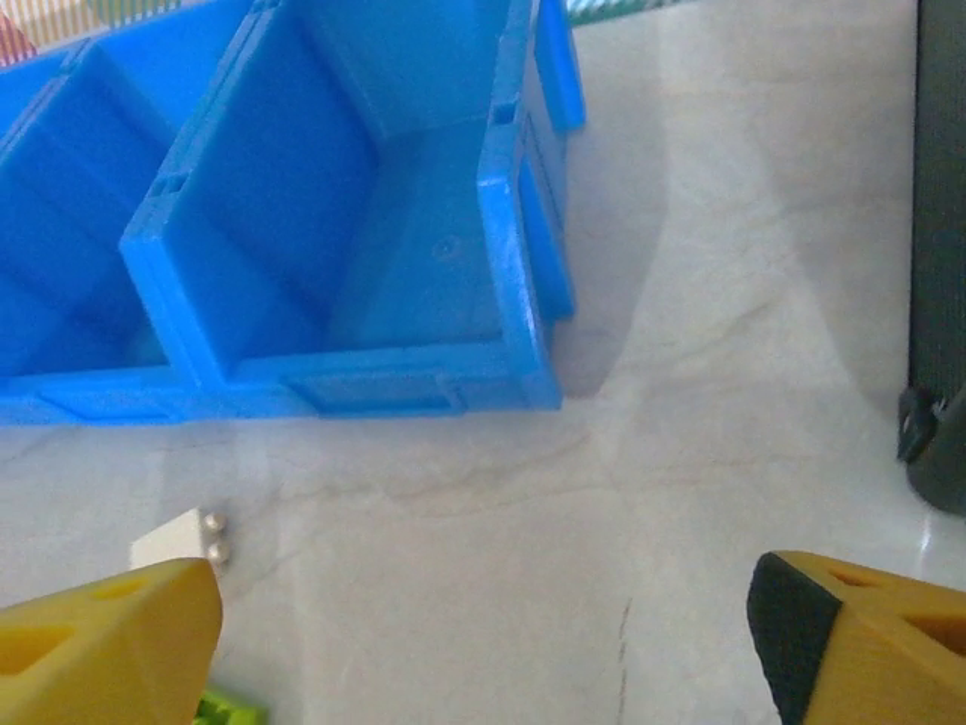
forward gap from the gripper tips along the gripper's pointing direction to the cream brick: 14.2 cm
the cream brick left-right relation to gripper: Left
